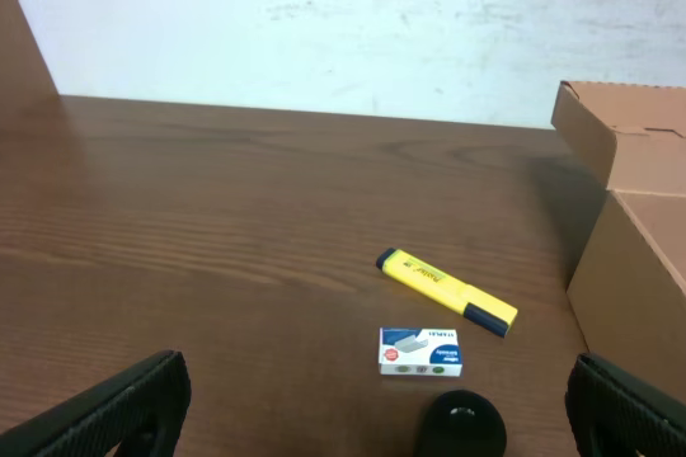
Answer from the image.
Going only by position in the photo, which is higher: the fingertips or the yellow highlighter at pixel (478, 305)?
The yellow highlighter at pixel (478, 305).
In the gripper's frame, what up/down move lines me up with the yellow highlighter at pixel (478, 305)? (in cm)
Down 11.1 cm.
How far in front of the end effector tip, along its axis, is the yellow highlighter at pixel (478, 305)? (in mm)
177 mm.
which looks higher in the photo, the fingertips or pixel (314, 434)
The fingertips.
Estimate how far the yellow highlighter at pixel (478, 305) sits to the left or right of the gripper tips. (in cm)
Right 7.6 cm.
